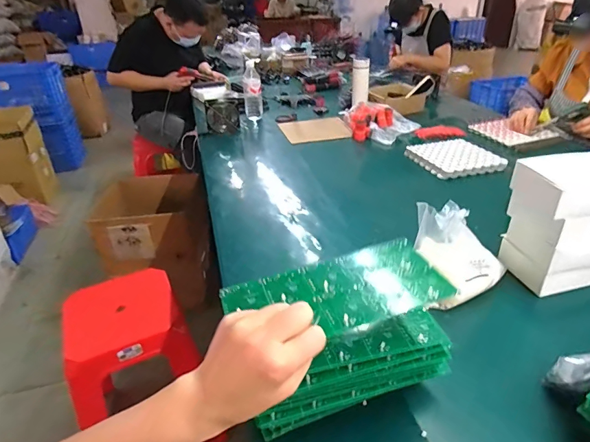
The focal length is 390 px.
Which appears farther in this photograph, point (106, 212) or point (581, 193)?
point (106, 212)

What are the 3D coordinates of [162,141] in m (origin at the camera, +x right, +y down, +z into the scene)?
(-0.703, -0.427, 2.061)

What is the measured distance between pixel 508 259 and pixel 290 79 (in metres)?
2.02

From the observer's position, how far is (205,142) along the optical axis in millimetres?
1505

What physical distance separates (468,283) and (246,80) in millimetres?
1231

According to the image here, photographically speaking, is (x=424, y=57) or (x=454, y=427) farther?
(x=424, y=57)

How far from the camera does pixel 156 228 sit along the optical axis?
152.8 cm

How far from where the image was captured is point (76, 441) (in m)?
0.33

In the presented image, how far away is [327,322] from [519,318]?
498mm

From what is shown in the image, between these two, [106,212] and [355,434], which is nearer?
[355,434]

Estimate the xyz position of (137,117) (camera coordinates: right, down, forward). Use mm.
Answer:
(-895, -593, 2197)

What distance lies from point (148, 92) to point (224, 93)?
47.8 centimetres

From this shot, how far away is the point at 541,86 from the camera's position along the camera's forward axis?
158.9 centimetres

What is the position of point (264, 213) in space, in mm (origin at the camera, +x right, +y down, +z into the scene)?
(-73, -18, 923)

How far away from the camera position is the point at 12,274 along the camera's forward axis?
2069 millimetres

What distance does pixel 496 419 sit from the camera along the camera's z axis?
1.683 ft

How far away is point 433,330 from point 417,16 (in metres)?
2.57

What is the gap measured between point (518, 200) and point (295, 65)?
2299 mm

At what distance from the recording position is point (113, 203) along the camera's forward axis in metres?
1.73

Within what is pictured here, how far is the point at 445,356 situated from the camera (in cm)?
44.2

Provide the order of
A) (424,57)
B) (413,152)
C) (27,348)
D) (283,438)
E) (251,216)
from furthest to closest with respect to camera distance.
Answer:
(424,57) > (27,348) > (413,152) > (251,216) > (283,438)

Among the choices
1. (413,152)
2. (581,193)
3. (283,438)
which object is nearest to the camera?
(283,438)

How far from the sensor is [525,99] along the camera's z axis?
164.3 cm
